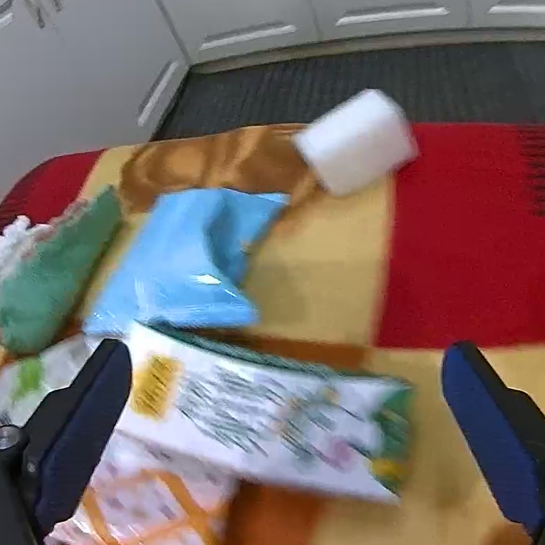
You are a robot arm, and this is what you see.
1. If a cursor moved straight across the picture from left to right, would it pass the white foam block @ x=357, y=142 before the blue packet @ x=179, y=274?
no
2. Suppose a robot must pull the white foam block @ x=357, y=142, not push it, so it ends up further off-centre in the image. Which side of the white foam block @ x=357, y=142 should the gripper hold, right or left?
right
